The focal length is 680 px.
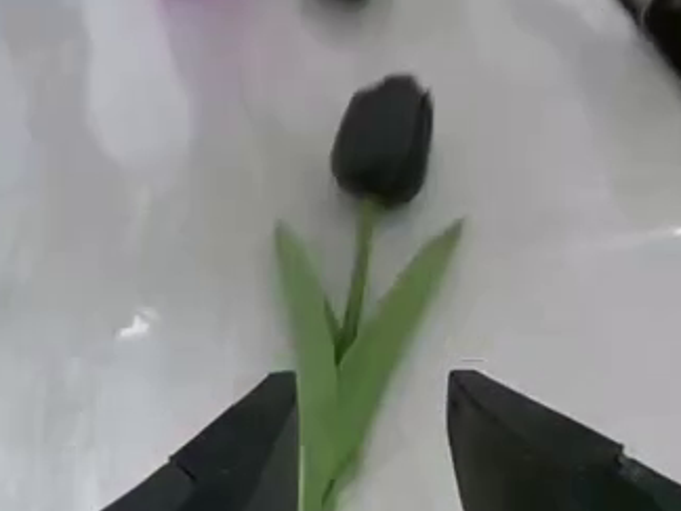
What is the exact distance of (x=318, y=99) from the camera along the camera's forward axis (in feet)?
0.917

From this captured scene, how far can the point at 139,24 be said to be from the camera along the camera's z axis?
30.5 centimetres

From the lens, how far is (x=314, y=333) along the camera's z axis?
205 millimetres

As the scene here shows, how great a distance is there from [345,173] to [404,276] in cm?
4.0

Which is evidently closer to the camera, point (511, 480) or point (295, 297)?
point (511, 480)

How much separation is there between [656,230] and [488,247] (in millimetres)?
61

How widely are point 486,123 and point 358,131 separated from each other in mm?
70

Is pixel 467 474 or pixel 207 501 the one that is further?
pixel 467 474

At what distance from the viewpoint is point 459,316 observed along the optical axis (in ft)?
0.735

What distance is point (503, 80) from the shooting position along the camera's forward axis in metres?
0.289

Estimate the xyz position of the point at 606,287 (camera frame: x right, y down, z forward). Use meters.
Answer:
(0.089, 0.011, 0.232)

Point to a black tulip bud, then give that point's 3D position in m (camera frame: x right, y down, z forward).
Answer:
[379,139], at (0.012, -0.037, 0.227)

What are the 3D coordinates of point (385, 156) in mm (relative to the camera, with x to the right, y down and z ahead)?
(14, -32, 226)

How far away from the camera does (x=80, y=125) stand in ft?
0.878

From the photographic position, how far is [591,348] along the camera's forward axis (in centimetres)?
21.9

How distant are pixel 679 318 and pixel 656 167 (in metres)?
0.067

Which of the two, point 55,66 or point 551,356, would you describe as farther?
point 55,66

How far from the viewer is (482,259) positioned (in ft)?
0.778
